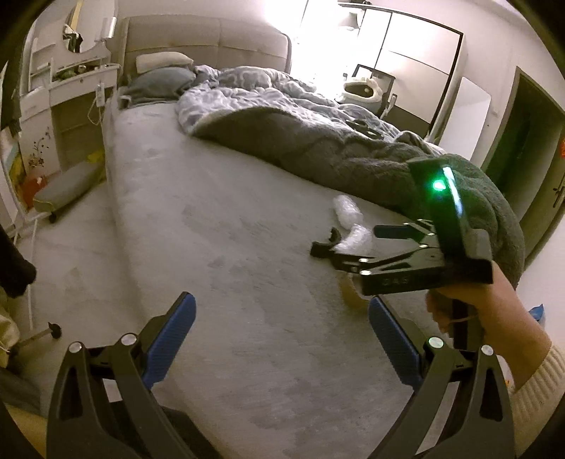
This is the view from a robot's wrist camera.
* **camera range to the spot at (232,192):** 32.5 cm
* **depth to the spot at (222,385):** 14.5 cm
* **range to the spot at (127,182):** 32.2 cm
* **the spot at (334,308) observed depth:** 21.2 cm
* **extra camera distance the spot at (363,109) compared to the spot at (176,204):** 81.0 cm
* **line length the spot at (222,385) to the spot at (232,192):** 26.3 cm
* **distance from the spot at (176,204) to the spot at (363,109):** 126.4 cm
